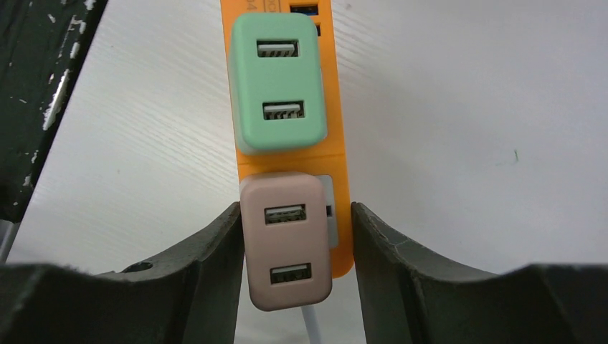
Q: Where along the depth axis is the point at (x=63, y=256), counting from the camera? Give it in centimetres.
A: ~23.5 cm
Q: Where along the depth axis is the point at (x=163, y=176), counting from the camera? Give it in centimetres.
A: ~22.6 cm
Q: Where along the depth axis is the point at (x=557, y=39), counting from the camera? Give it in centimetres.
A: ~21.1 cm
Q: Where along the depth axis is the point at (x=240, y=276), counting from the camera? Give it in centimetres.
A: ~12.7 cm
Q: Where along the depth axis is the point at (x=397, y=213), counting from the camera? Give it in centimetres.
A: ~22.7 cm
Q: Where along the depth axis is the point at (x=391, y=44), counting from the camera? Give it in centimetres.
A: ~21.3 cm
